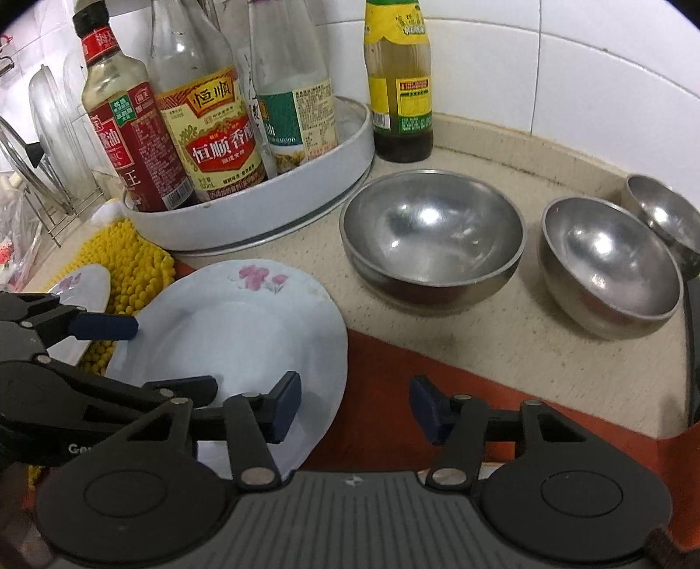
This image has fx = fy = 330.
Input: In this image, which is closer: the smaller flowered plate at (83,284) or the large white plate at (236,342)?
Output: the large white plate
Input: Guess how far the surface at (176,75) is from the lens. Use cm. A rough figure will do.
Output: 15 cm
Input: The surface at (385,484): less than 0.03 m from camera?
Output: nope
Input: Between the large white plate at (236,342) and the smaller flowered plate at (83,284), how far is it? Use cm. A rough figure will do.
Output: 21 cm
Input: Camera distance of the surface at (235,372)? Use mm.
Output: 186 mm
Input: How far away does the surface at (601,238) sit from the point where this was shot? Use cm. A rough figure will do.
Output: 19 cm
